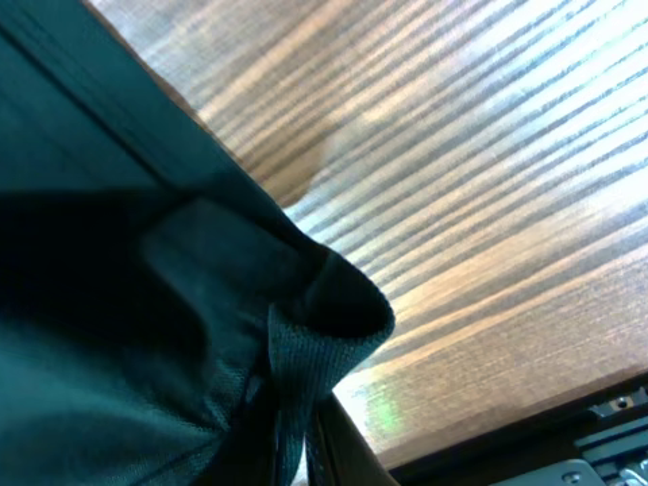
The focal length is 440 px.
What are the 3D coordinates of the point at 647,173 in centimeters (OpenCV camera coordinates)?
(11.0, -2.4, 15.5)

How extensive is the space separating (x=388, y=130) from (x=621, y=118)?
0.240 ft

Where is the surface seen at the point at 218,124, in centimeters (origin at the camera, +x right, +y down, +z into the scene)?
(-3.3, -3.7, 13.5)

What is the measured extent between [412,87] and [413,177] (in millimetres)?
31

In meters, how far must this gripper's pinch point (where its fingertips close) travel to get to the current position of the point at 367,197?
0.081

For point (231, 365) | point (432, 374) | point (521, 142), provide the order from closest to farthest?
point (521, 142) → point (231, 365) → point (432, 374)

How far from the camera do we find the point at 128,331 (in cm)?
17.3

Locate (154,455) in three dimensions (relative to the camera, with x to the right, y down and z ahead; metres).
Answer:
(-0.082, 0.103, 0.206)

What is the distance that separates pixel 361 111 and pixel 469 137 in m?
0.036

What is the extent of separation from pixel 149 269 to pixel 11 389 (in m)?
0.101

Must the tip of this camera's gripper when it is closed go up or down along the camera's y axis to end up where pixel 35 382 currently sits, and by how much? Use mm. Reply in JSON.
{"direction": "down", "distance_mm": 28}

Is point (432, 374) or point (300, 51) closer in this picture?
point (300, 51)

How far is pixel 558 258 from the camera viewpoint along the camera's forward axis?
0.575 feet

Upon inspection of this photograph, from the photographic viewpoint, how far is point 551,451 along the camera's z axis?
9.01 inches

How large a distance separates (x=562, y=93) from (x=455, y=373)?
0.133 metres

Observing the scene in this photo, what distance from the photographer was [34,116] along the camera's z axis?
12.9cm

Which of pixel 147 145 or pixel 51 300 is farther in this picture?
pixel 51 300

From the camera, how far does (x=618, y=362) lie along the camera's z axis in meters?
0.215

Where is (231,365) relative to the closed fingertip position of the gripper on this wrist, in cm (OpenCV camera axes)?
(-3.2, 1.7, 8.7)

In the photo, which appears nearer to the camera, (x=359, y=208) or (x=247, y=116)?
(x=247, y=116)

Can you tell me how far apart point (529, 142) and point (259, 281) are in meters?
0.103

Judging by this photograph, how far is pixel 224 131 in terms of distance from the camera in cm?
13.6

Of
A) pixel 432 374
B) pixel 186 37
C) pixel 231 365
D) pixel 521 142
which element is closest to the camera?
pixel 186 37

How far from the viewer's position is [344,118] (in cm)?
13.7

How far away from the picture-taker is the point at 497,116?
0.140 m

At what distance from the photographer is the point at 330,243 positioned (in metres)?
0.165

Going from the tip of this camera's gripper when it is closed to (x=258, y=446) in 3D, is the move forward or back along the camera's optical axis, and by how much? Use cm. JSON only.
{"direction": "back", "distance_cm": 3.0}
